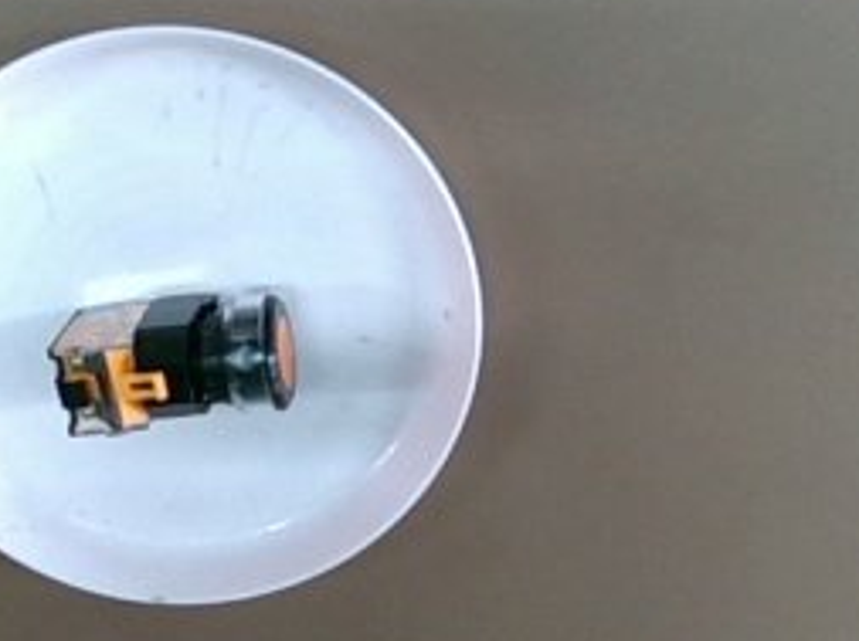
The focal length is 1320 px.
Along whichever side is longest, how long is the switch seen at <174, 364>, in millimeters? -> 70 mm
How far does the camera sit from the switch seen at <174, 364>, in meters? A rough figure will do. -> 0.37 m
